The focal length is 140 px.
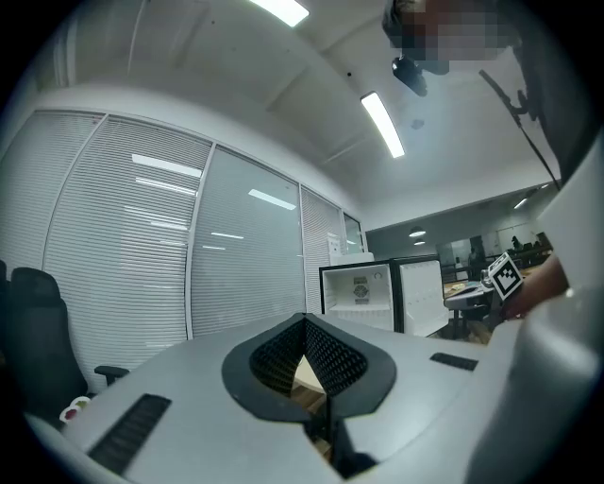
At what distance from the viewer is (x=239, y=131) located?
1266 mm

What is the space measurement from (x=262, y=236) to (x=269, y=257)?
20.0 cm

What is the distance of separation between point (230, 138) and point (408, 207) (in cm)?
324.5

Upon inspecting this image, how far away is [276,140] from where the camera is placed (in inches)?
65.87

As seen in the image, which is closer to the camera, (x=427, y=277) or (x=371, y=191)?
(x=427, y=277)

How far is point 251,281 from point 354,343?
1165 mm

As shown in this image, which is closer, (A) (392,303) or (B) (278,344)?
(B) (278,344)

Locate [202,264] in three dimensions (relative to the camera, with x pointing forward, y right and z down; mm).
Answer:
(869, -694, 141)

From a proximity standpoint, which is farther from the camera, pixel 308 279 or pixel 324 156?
pixel 324 156

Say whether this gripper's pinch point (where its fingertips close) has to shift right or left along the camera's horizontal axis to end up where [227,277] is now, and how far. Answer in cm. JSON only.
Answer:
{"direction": "left", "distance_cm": 56.3}

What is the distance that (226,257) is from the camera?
1.001m

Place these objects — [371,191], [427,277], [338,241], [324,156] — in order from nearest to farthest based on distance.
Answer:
1. [427,277]
2. [338,241]
3. [324,156]
4. [371,191]

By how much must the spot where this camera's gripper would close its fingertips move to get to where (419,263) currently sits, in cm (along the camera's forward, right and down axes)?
(51.5, 60.9, 4.9)

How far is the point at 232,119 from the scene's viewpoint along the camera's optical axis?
1.221 m

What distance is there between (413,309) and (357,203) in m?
3.004

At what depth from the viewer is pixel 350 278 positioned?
3.128 ft

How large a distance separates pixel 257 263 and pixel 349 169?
288.4 centimetres

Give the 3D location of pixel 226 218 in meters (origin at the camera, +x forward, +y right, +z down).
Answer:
(1.059, -0.606, -0.202)

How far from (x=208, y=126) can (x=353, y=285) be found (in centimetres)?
192.8

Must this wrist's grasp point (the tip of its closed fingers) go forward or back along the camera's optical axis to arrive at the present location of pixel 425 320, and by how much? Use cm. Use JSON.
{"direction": "forward", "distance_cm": 43.2}

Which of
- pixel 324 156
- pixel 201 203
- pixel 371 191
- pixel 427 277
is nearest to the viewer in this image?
pixel 427 277

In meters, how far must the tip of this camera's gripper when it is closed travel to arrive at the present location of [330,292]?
0.847

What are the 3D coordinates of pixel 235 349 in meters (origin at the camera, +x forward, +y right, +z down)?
(0.060, -0.034, 0.054)

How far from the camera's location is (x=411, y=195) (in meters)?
2.475

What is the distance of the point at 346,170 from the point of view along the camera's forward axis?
2927mm

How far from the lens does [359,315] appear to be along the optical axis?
87.5cm

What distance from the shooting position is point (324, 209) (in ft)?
6.997
